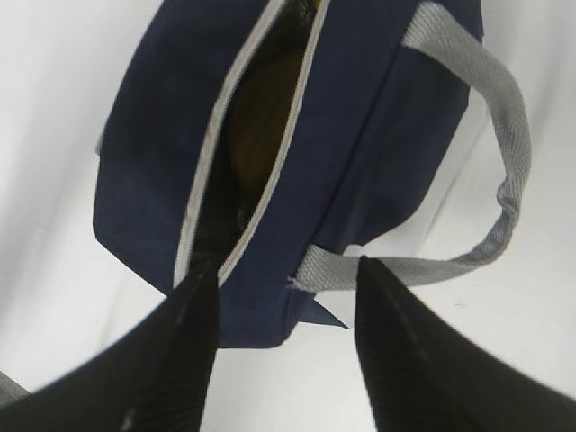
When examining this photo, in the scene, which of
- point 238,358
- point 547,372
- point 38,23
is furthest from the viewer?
point 38,23

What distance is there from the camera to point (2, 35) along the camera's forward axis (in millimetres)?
617

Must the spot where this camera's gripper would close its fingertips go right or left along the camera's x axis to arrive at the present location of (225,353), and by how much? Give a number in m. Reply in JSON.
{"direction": "left", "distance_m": 0.060}

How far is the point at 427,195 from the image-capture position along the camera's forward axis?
36.2cm

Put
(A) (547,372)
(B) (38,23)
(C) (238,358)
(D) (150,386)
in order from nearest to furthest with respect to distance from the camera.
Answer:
(D) (150,386) → (A) (547,372) → (C) (238,358) → (B) (38,23)

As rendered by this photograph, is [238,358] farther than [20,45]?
No

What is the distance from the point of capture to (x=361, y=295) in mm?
111

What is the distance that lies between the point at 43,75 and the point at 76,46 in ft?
0.203

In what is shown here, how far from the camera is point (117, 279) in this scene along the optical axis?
0.485m

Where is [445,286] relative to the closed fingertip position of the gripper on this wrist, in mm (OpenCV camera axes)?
(124, 43, 230)

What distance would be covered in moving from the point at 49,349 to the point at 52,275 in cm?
8.4

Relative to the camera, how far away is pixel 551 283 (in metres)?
0.323

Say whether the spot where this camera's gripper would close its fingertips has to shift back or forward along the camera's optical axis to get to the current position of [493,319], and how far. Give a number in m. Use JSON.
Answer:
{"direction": "forward", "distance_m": 0.214}

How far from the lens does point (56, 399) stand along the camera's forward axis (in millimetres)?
62

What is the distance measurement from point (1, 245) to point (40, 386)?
184 millimetres

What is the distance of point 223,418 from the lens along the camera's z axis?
41.6cm

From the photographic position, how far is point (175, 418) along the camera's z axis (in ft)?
0.259

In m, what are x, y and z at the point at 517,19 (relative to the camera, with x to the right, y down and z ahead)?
(0.179, -0.142, 0.350)

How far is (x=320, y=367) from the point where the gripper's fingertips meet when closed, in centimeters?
29.1

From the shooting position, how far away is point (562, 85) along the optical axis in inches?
13.11

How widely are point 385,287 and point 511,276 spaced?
0.911 ft

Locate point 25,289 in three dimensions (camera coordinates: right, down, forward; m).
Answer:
(-0.320, 0.109, 0.539)

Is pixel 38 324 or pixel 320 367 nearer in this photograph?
pixel 320 367

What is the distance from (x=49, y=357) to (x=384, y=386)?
0.530 meters

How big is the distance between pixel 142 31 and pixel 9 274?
34.0 centimetres

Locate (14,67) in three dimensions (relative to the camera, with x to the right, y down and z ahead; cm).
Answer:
(-37.0, -17.8, 59.9)

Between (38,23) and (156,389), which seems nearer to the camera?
(156,389)
